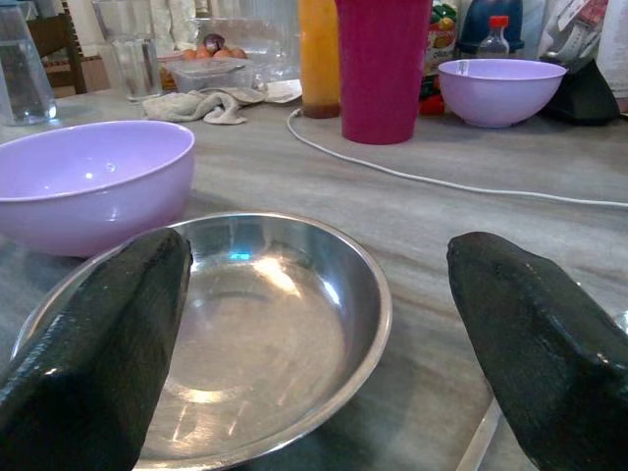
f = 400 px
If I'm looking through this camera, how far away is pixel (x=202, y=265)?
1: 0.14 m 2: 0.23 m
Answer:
2
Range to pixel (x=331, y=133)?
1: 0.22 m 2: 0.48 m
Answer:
2
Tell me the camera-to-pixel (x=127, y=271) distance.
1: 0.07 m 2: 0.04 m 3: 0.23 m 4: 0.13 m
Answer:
1
